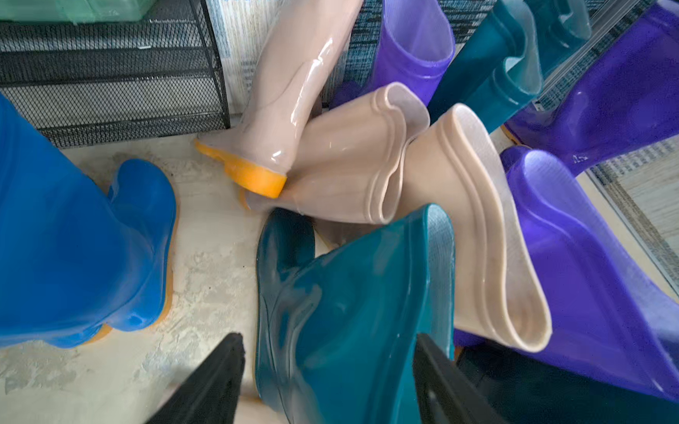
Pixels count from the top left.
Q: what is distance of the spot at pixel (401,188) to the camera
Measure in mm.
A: 234 mm
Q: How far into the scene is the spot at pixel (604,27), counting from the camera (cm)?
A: 57.3 cm
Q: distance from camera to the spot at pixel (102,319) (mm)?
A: 218 mm
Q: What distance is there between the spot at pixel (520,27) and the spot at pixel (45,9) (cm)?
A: 43.4 cm
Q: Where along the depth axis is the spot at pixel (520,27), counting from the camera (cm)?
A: 28.5 cm
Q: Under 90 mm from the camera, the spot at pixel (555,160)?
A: No
